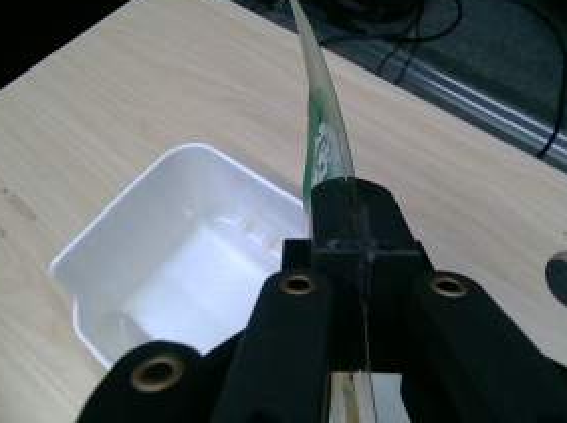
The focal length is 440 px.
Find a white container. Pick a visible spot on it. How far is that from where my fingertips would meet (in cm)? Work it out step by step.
Where the fingertips would meet: at (336, 214), depth ≈ 11.2 cm
White container: at (168, 264), depth ≈ 34.3 cm
Forward = object depth − fingertip depth = 34.3 − 11.2 = 23.1 cm
Right of the fingertips ≈ -11.3 cm
Down from the fingertips ≈ 5.6 cm
Distance = √(forward² + right² + down²) = √(23.1² + (-11.3)² + 5.6²) = 26.3 cm
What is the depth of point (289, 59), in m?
0.46
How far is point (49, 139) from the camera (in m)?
0.42
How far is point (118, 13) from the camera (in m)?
0.51
